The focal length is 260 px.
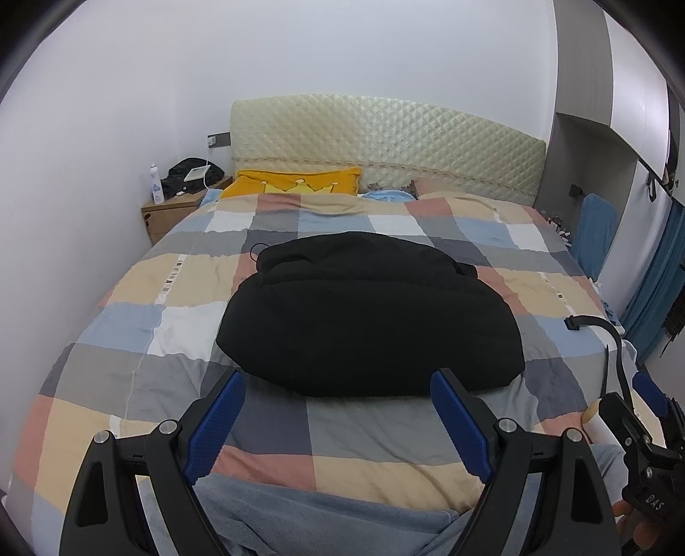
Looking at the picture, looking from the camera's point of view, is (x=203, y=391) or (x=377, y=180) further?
(x=377, y=180)

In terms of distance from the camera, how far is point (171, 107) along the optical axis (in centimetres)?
105.1

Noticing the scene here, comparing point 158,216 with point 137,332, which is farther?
point 158,216

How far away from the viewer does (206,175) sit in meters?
1.244

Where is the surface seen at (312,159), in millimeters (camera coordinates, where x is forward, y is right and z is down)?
(1215, -142, -715)

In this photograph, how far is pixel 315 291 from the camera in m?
0.394

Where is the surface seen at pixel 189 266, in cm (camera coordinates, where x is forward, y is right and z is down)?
(69.2, -44.9, -9.5)

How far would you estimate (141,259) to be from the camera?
2.367ft

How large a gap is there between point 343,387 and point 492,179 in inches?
54.47

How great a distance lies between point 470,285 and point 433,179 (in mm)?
984

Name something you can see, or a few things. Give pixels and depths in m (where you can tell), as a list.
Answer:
- checkered quilt [129,325]: 0.493 m
- yellow pillow [296,184]: 1.087 m
- blue chair [595,235]
- black padded jacket [368,317]: 0.377 m
- headboard [385,141]: 1.141 m
- wooden nightstand [171,214]: 1.114 m

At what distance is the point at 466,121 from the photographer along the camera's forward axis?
3.302 feet

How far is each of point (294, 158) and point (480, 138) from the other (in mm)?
995

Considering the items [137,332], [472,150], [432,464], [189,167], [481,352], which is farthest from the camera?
[189,167]

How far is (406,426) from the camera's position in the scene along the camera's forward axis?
0.381 meters

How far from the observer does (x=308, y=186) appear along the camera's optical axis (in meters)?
1.074

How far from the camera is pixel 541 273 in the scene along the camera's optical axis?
2.566ft

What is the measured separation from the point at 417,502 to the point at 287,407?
0.847 feet
